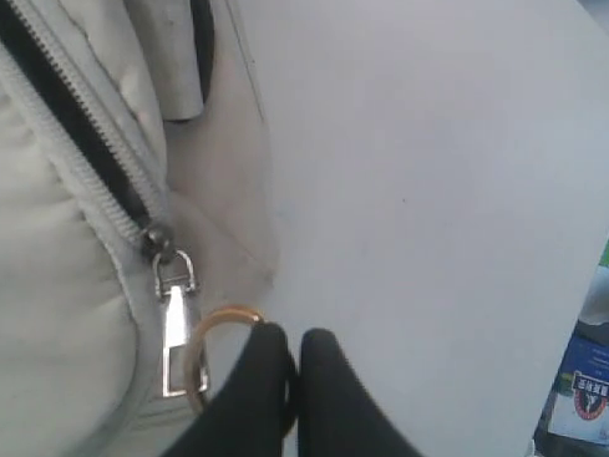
Check the photo: how much farther is the surface at (358, 196) than the surface at (392, 455)? Roughly is fine. Answer in a sentence.
The distance from the camera to the surface at (358, 196) minus the distance to the surface at (392, 455) comes out to 28 cm.
So how far is the surface at (483, 361) from the surface at (507, 76)? Roughly is fine. Answer in a sentence.
The surface at (507, 76) lies at a distance from the surface at (483, 361) of about 19 cm.
Tell me if the surface at (422, 37) is beyond 61 cm from the camera.
no
What is the depth value of the surface at (481, 219)? Roughly is fine. Answer in a sentence.
The depth of the surface at (481, 219) is 40 cm.
the surface at (483, 361) further than 20 cm from cam
yes
